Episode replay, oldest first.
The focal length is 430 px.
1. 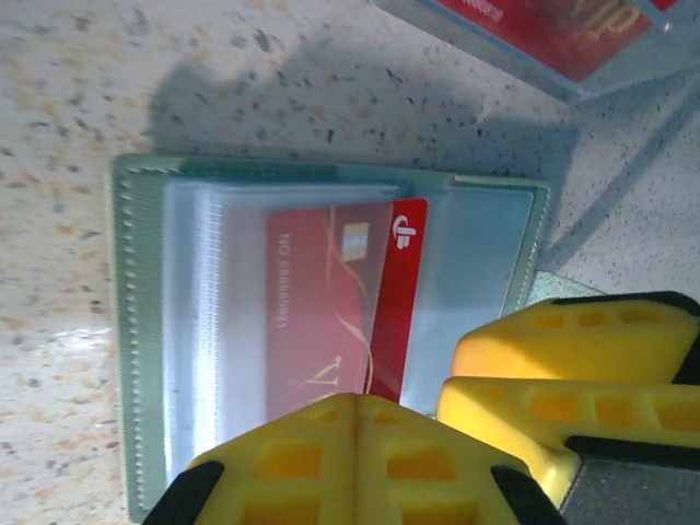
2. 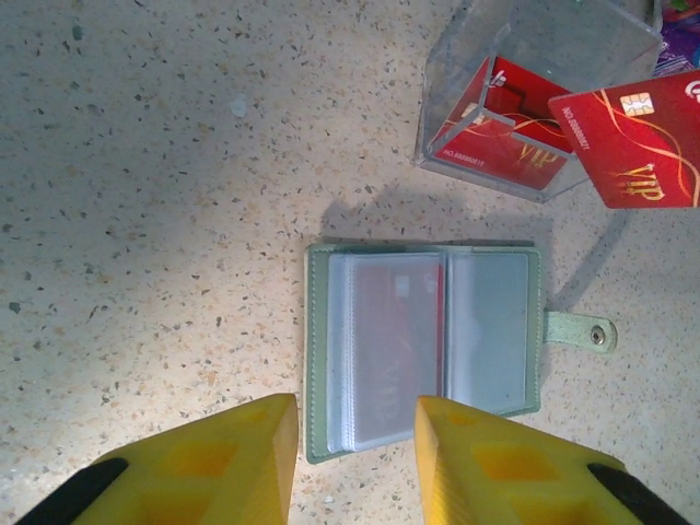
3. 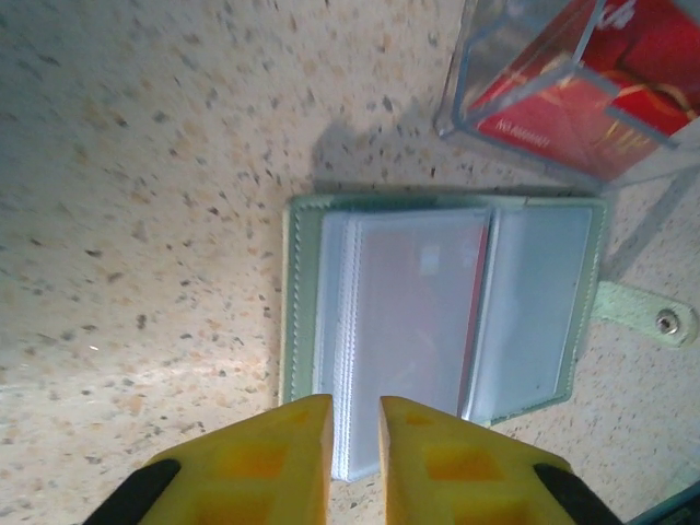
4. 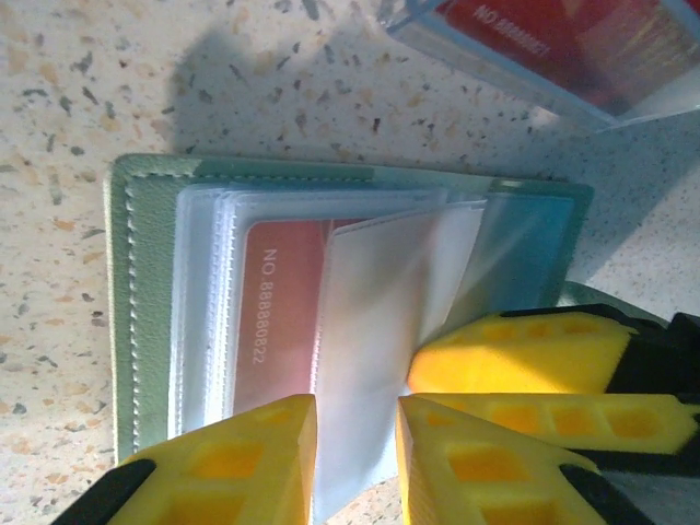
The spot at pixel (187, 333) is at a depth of 8.6 centimeters.
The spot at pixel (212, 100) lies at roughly 8.1 centimeters from the camera.
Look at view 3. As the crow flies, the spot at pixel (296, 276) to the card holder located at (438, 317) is 5.6 centimeters.
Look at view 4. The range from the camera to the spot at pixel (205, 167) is 7.9 centimeters.
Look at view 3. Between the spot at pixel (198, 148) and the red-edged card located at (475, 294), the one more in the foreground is the spot at pixel (198, 148).
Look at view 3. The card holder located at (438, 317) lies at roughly 15.1 centimeters from the camera.
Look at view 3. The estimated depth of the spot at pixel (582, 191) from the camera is 19.4 centimeters.
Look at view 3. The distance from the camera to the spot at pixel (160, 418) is 12.4 centimeters.
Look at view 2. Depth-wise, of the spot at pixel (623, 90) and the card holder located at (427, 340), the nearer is the spot at pixel (623, 90).
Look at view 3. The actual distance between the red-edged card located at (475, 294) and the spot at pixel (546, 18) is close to 9.2 centimeters.
